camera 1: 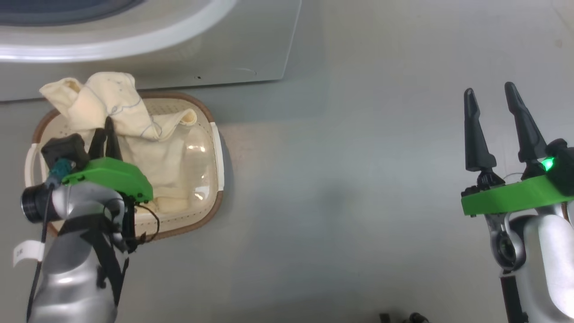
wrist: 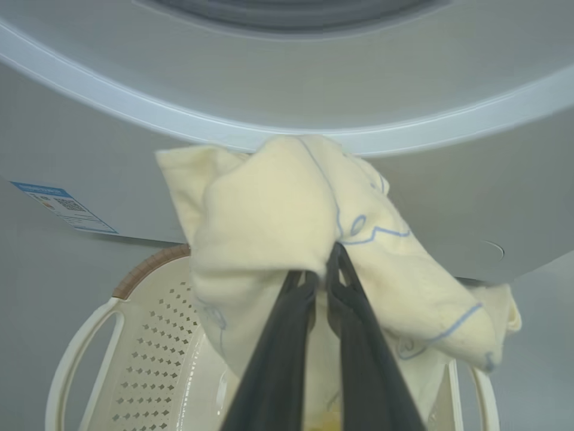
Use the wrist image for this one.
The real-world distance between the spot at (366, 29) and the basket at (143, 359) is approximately 0.319 m.
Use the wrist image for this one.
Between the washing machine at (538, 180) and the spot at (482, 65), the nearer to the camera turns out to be the spot at (482, 65).
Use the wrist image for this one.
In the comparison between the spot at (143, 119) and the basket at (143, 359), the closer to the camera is the spot at (143, 119).
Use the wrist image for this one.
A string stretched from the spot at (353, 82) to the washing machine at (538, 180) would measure 0.153 m.
